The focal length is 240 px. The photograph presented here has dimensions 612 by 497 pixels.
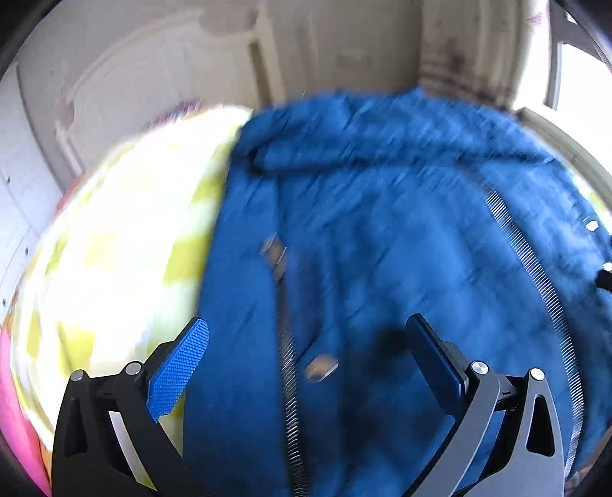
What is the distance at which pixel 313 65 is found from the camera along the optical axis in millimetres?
846

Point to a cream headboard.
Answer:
[126,88]

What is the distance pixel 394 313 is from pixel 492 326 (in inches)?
2.55

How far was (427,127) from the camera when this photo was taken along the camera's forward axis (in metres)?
0.221

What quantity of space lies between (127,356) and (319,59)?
1214mm

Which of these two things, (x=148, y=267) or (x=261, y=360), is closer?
(x=261, y=360)

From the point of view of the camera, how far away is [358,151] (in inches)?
8.66

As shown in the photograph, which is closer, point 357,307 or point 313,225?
point 357,307

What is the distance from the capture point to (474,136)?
0.211 m

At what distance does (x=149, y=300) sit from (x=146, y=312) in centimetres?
1.1

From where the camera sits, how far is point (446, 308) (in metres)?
0.117

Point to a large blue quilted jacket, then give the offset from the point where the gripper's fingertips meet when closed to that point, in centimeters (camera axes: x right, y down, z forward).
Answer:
(382, 237), offset (5.2, -4.6, 2.7)

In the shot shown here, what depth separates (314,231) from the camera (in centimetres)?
17.5

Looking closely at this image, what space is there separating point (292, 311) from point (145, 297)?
14.1 centimetres

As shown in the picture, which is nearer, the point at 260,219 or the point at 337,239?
the point at 337,239

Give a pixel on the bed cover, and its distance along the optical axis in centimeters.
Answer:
(126, 249), 18.8 centimeters

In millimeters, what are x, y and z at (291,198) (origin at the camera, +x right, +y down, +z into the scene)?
(-15, -48, 205)

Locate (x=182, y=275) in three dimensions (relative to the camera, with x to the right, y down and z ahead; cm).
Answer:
(-11.1, 2.0, 18.8)

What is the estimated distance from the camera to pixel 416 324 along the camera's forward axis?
0.100 m

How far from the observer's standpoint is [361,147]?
0.219 m
